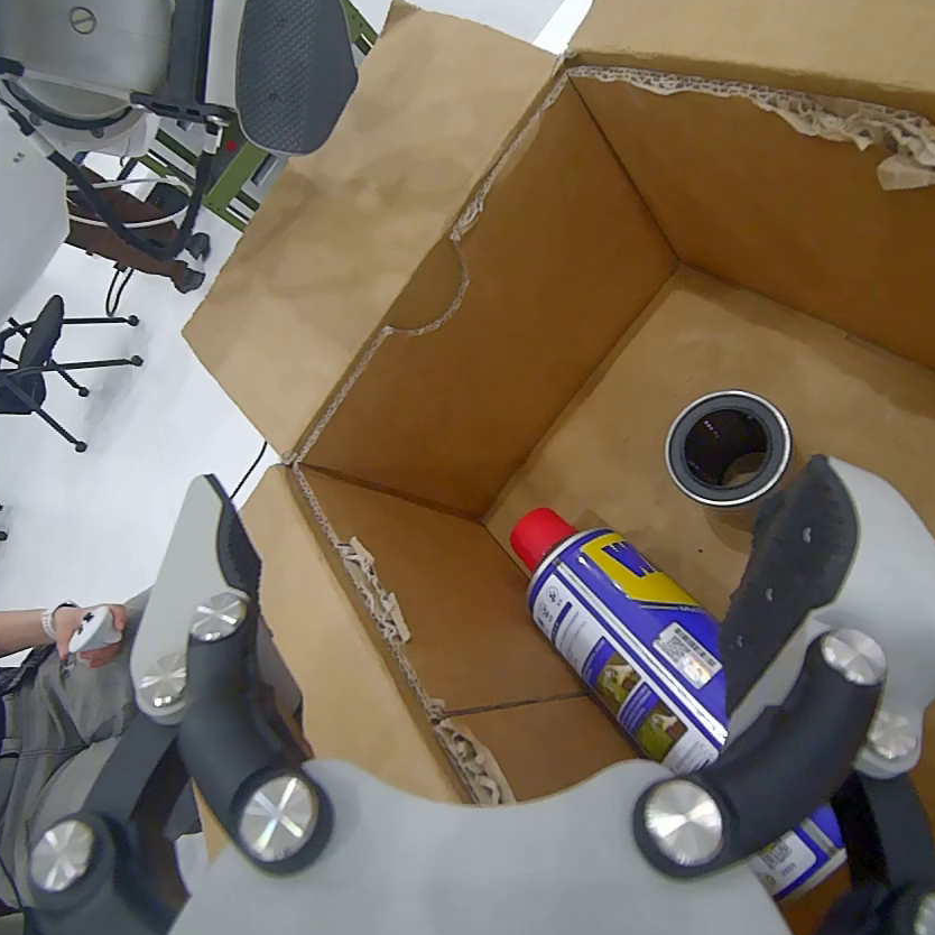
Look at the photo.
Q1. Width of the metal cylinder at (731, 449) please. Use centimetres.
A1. approximately 5.2 cm

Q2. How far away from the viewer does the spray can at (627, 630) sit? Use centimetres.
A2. approximately 23.1 cm

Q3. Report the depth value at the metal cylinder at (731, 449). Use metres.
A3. approximately 0.257 m

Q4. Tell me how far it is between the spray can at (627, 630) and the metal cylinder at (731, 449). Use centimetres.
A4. approximately 10.1 cm

